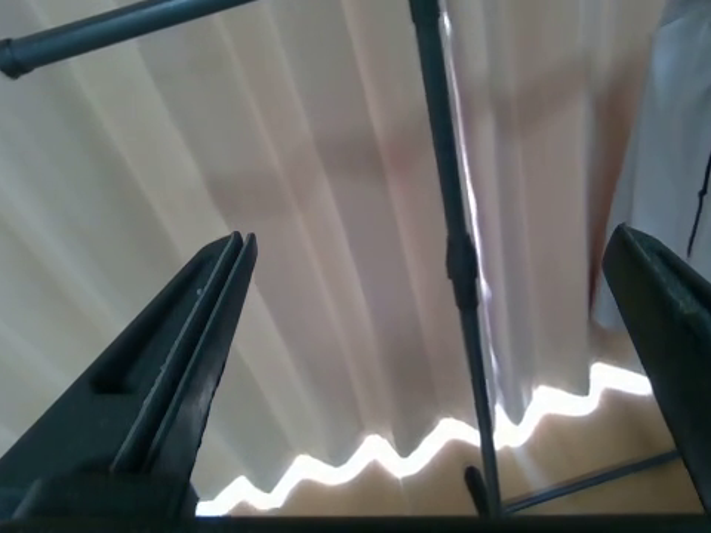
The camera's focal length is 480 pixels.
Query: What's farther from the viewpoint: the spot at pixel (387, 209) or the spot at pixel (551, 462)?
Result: spot at pixel (551, 462)
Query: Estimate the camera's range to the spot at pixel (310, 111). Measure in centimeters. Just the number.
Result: 68.4
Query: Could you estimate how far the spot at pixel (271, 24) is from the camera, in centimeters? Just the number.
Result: 61.3
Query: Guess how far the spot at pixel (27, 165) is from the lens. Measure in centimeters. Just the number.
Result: 67.6
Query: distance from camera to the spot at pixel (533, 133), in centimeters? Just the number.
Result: 72.7
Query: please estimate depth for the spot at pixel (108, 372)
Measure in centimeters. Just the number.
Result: 10.9
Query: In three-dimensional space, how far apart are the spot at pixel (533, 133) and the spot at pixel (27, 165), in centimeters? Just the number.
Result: 71.2
